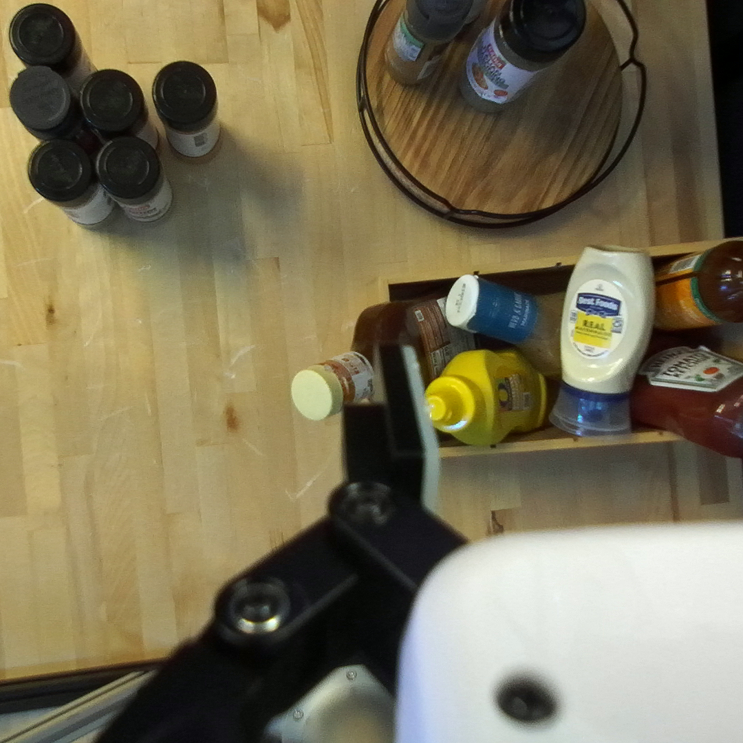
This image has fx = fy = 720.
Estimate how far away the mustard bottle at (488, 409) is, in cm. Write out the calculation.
Real size ≈ 7.1 cm
Edge pixels: (474, 350), (497, 442)
Size in the image = √((497 - 474)² + (442 - 350)²) = 95 px
Distance from the camera = focal length × real size / size in the image = 720 × 7.1 / 95 = 53.8 cm
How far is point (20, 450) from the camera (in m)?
0.600
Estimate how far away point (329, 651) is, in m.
0.111
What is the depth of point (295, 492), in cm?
62.4
